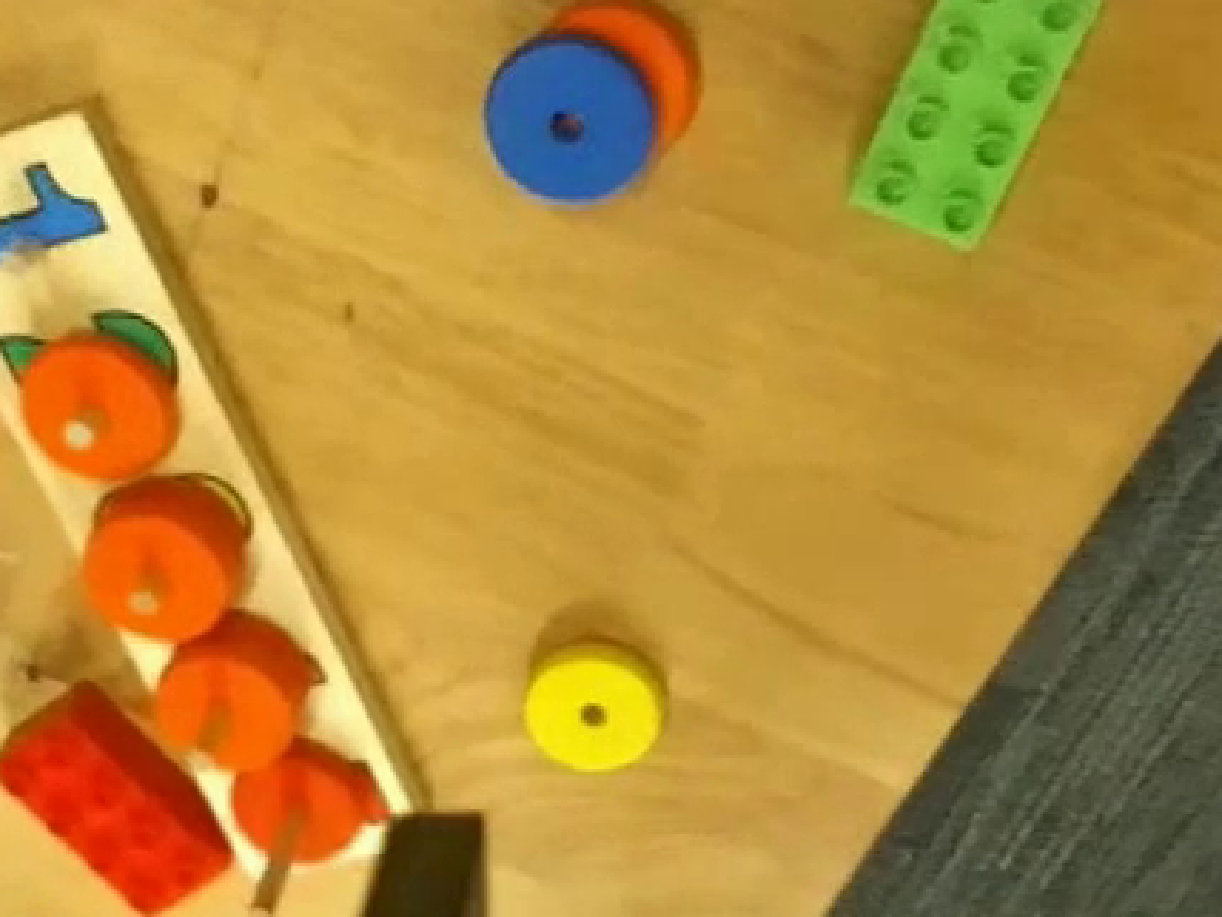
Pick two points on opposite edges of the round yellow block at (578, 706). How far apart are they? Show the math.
True size ≈ 3.7 cm
Edge pixels: (525, 706), (665, 706)
Size in the image = 665 − 525 = 140 px
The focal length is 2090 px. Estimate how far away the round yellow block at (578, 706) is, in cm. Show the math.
Depth = focal length × true size ÷ size in the image = 2090 × 3.7 ÷ 140 = 55.2 cm
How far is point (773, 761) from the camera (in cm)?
57.4
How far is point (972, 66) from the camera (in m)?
0.437
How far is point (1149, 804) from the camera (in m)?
1.626
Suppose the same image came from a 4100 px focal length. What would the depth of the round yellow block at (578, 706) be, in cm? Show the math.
Depth = focal length × true size ÷ size in the image = 4100 × 3.7 ÷ 140 = 108.4 cm
